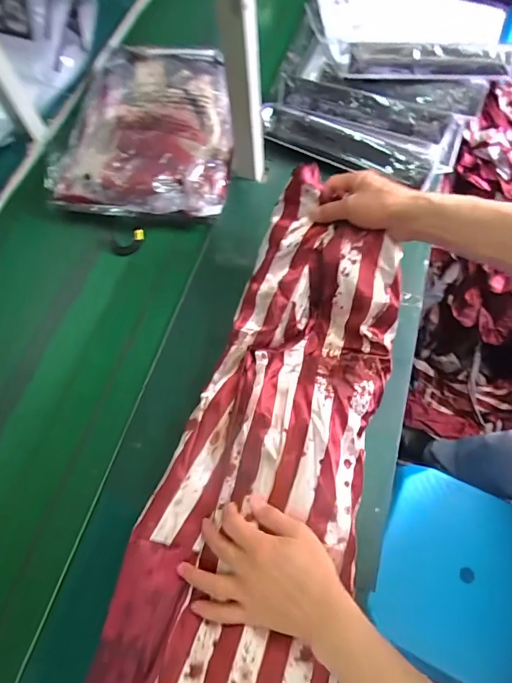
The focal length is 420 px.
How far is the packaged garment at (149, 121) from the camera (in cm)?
76.5
